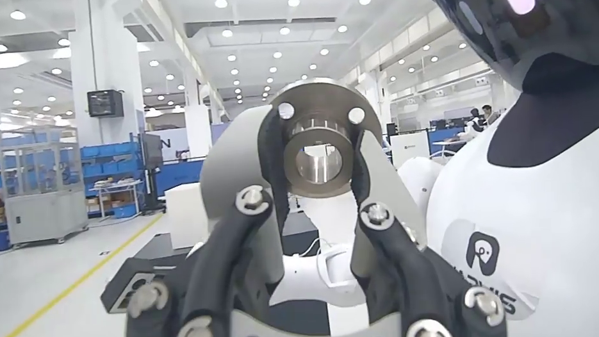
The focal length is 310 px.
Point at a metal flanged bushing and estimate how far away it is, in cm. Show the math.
Location: (324, 115)
Edge pixels: (285, 144), (380, 127)
Span in the image = sqrt((380 - 285)^2 + (144 - 127)^2) = 97 px
Real span: about 4.1 cm
Distance from the camera = focal length * real span / span in the image = 310 * 4.1 / 97 = 13.1 cm
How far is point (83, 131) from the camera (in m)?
5.674
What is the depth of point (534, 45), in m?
0.262
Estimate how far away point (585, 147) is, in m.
0.219
